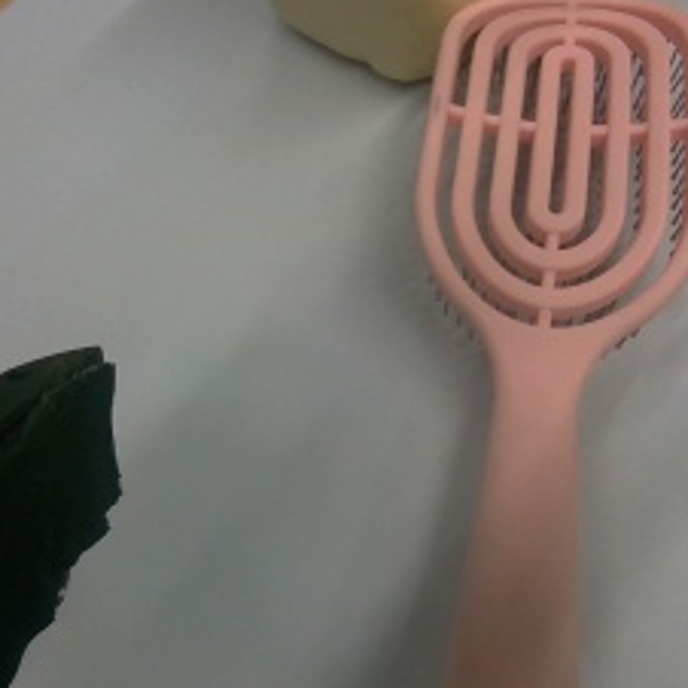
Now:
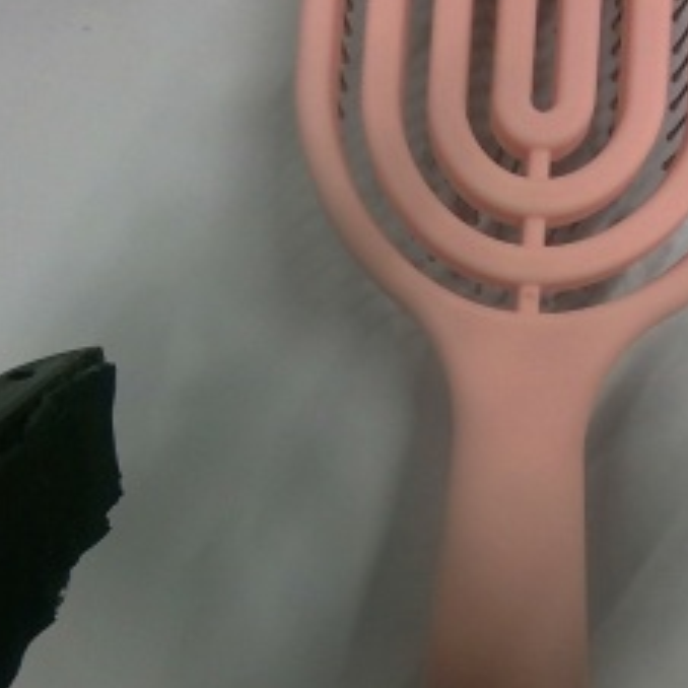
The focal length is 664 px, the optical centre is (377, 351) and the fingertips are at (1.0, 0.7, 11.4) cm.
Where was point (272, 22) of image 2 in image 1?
[387, 169]
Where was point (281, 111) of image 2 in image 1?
[388, 219]
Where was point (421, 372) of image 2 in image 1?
[472, 380]
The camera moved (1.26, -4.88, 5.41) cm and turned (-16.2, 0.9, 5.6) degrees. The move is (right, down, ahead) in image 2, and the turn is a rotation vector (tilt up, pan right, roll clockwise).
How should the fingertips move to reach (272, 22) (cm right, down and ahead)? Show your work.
In image 1: (387, 169)
Lens distortion: small
Without the rotation = (387, 169) rotated by (16.2, -0.9, -5.6) degrees = (347, -56)
Disparity in y = -56 - 22 = -78 px
Pixels from centre = -56 - 351 = -407 px
Depth = (focal length · move down - pixels from centre · move ahead) / disparity = (664 · (-4.88) - (-407) · 5.41) / (-78) = (-3240.32 - (-2201.87)) / (-78) = -1038.45 / (-78) = 13.3 cm
Right of the camera = (x - centre x) · depth / focal length = (272 - 377) · 13.3 / 664 = -2.1 cm
Down from the camera = (y - centre y) · depth / focal length = (22 - 351) · 13.3 / 664 = -6.6 cm
Offset = (right, down, depth) - fingertips = (-2.1, -6.6, 13.3) - (1.0, 0.7, 11.4) = (-3.1, -7.3, 1.9) cm
Would closing now pinch that exact spot? no
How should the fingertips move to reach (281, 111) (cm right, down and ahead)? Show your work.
In image 1: (388, 219)
Lens distortion: small
Without the rotation = (388, 219) rotated by (16.2, -0.9, -5.6) degrees = (354, 7)
Disparity in y = 7 - 111 = -104 px
Pixels from centre = 7 - 351 = -344 px
Depth = (focal length · move down - pixels from centre · move ahead) / disparity = (664 · (-4.88) - (-344) · 5.41) / (-104) = (-3240.32 - (-1861.04)) / (-104) = -1379.28 / (-104) = 13.3 cm
Right of the camera = (x - centre x) · depth / focal length = (281 - 377) · 13.3 / 664 = -1.9 cm
Down from the camera = (y - centre y) · depth / focal length = (111 - 351) · 13.3 / 664 = -4.8 cm
Offset = (right, down, depth) - fingertips = (-1.9, -4.8, 13.3) - (1.0, 0.7, 11.4) = (-2.9, -5.5, 1.9) cm
Would closing now pinch that exact spot? no
